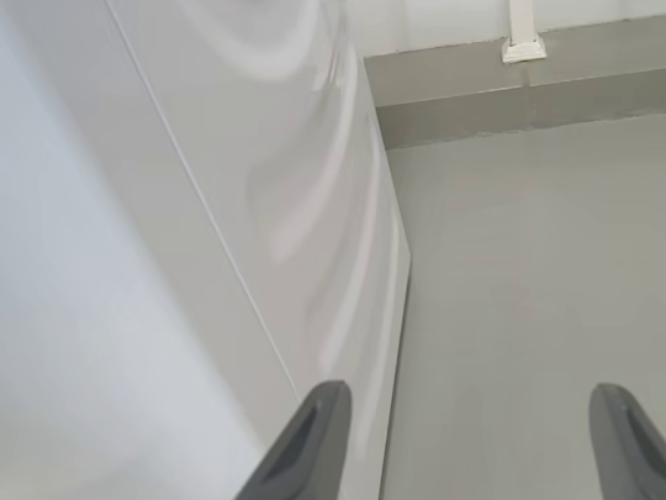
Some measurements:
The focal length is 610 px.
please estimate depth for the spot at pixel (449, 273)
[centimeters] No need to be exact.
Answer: Roughly 75 centimeters.
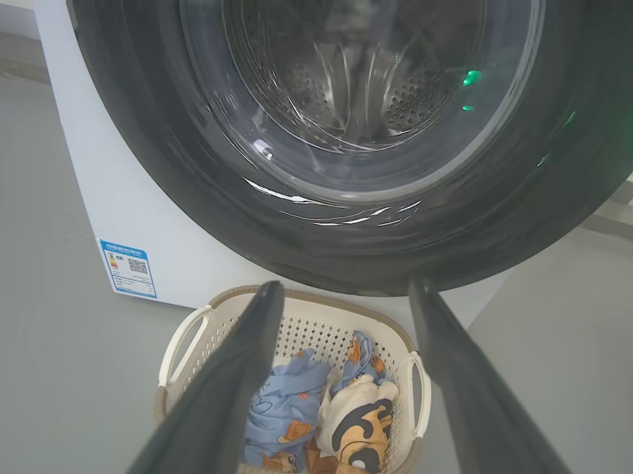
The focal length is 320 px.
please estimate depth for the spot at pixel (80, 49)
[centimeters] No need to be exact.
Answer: Roughly 32 centimeters.
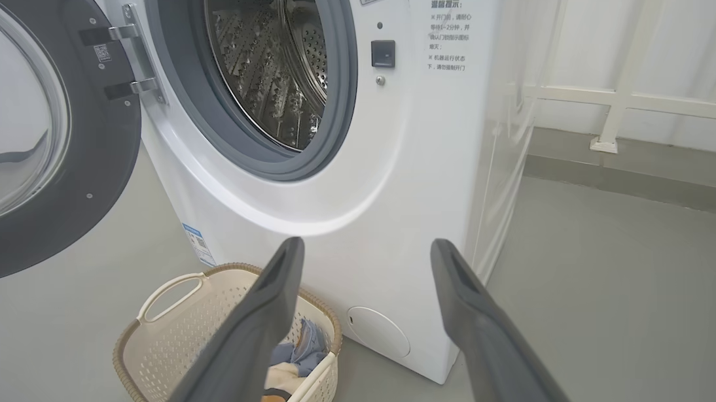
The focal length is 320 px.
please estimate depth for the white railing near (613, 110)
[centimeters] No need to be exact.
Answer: Roughly 95 centimeters.
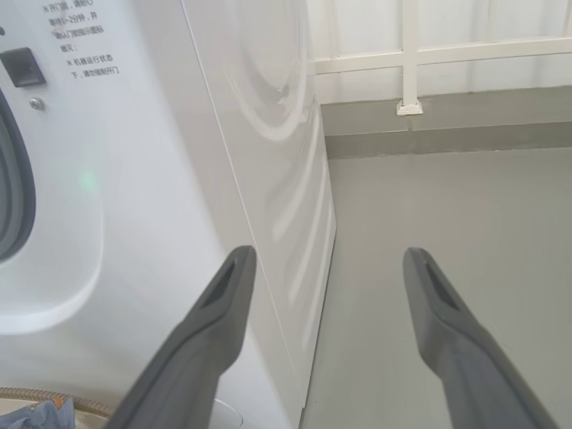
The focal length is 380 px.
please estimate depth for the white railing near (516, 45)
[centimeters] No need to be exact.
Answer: Roughly 95 centimeters.
